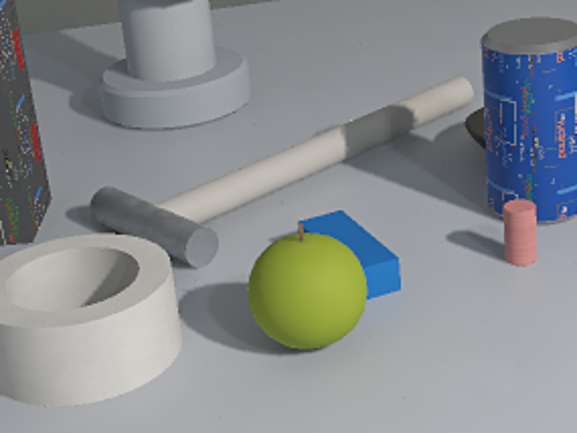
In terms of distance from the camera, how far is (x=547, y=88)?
788 millimetres

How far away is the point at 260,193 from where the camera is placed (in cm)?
90.3

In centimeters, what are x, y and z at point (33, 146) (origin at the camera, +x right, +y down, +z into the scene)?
(-18.0, -4.9, 90.7)

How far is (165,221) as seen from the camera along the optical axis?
0.834 metres

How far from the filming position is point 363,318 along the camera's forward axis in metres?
0.745

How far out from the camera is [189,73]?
1069 mm

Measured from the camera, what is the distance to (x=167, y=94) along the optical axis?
1.044 meters

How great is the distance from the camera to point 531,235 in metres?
0.777

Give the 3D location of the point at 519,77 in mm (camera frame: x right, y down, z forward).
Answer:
(142, -85, 789)

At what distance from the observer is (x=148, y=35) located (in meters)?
1.052

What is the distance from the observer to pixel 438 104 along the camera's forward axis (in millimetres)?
1005

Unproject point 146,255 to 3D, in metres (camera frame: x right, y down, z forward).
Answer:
(-0.081, 0.022, 0.738)
